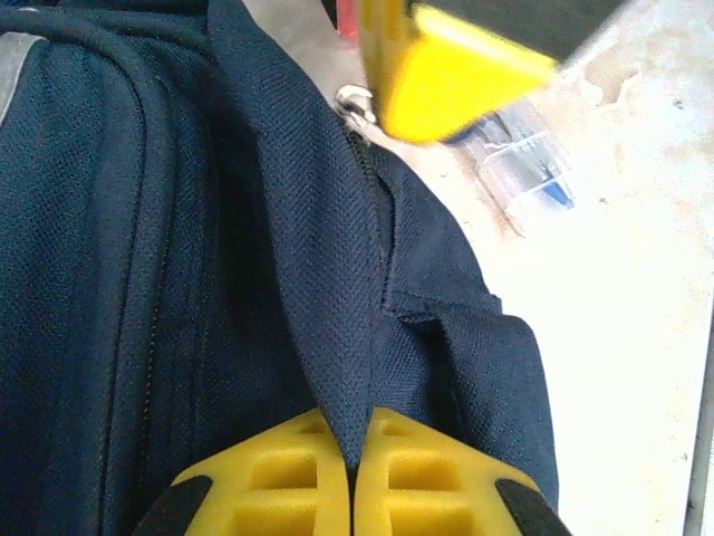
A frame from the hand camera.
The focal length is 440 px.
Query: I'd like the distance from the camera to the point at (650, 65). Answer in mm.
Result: I'd say 263 mm.
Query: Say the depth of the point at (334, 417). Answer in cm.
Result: 7.2 cm, roughly.
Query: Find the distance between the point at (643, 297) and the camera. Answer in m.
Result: I'd estimate 0.219 m.
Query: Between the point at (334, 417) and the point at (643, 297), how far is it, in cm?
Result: Looks like 21.1 cm.
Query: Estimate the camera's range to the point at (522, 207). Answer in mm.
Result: 234 mm or so.
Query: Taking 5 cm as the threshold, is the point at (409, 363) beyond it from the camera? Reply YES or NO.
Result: YES.
